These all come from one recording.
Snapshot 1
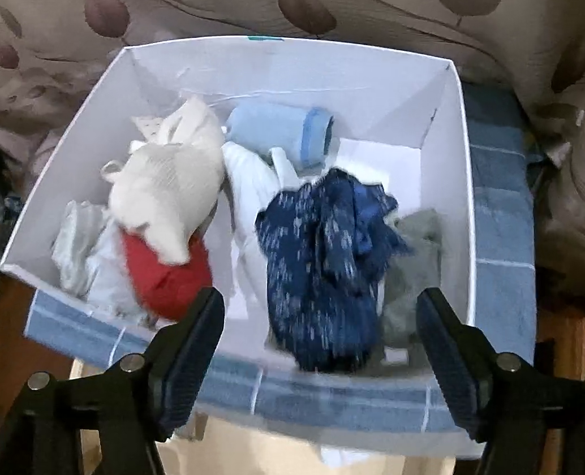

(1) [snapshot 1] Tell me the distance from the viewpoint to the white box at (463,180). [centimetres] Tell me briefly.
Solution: Around 18.3 centimeters.
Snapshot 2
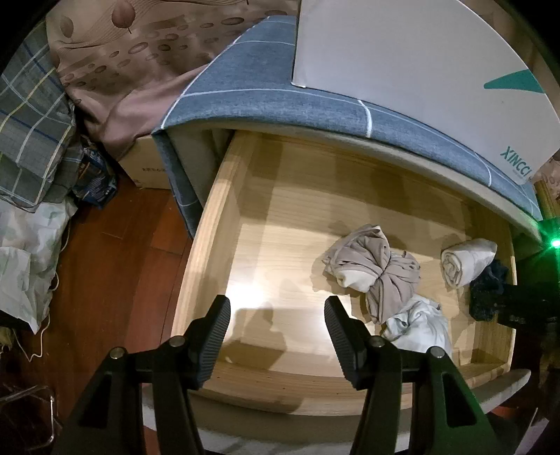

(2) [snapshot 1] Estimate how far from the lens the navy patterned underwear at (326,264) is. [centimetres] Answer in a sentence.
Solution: The navy patterned underwear at (326,264) sits about 14.4 centimeters away.
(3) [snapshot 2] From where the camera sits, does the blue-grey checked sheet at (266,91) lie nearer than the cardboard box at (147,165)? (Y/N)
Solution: Y
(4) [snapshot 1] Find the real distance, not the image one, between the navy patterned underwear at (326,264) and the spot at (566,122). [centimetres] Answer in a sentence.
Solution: That's roughly 37.8 centimeters.
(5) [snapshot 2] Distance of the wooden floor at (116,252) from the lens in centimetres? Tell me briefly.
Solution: Somewhere near 52.9 centimeters.
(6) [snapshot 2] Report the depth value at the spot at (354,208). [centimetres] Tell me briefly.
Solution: Looks like 25.0 centimeters.
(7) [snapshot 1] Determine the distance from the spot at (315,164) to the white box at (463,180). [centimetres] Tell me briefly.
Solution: 13.7 centimeters or so.
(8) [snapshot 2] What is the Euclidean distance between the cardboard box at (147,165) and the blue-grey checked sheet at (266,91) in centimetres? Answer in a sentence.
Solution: It's about 51.6 centimeters.
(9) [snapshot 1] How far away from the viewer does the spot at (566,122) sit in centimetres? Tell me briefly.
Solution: Somewhere near 30.5 centimeters.
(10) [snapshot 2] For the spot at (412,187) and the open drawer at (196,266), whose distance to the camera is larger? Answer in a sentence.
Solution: The spot at (412,187) is the more distant one.
